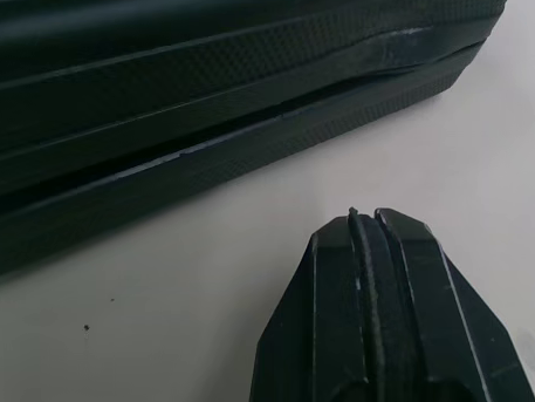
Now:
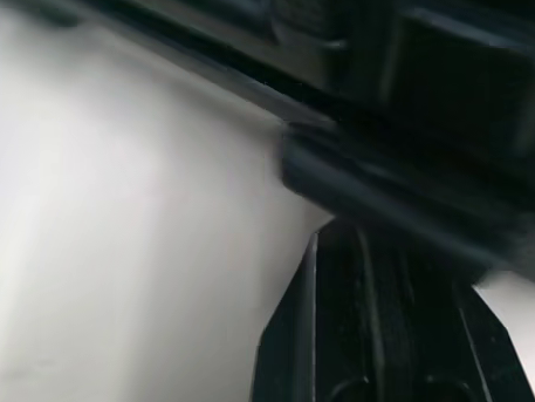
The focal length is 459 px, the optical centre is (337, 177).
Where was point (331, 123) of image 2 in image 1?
moved
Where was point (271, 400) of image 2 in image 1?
on the gripper
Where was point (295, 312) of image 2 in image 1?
on the gripper
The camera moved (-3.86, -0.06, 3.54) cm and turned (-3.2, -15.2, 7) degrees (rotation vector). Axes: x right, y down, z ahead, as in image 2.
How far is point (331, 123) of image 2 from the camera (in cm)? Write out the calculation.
Match in image 1: it moved, so can't triangulate
Depth by eye: about 6.3 cm
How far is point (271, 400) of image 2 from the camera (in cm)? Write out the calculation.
Match in image 1: it moves with the camera, so can't triangulate
Depth by eye: about 5.5 cm
